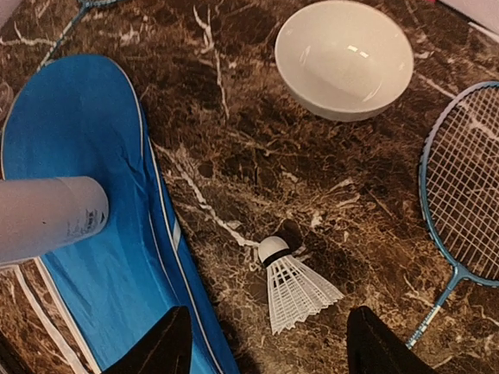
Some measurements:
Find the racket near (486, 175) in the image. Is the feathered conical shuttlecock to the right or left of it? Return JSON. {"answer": "left"}
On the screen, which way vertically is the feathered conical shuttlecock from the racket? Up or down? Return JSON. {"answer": "down"}
